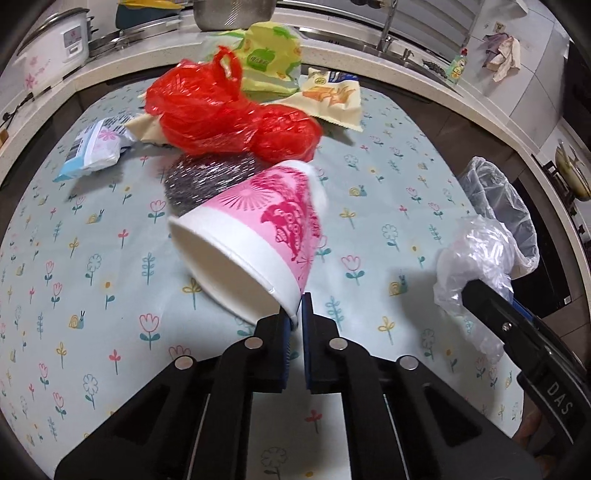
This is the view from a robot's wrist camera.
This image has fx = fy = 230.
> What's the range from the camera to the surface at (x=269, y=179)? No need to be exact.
About 5 inches.
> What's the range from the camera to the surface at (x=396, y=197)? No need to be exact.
About 9 inches.
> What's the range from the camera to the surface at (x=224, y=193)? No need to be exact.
About 4 inches.
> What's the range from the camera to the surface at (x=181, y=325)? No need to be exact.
About 5 inches.
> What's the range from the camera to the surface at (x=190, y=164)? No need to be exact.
About 6 inches.
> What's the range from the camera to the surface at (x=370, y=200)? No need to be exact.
About 8 inches.
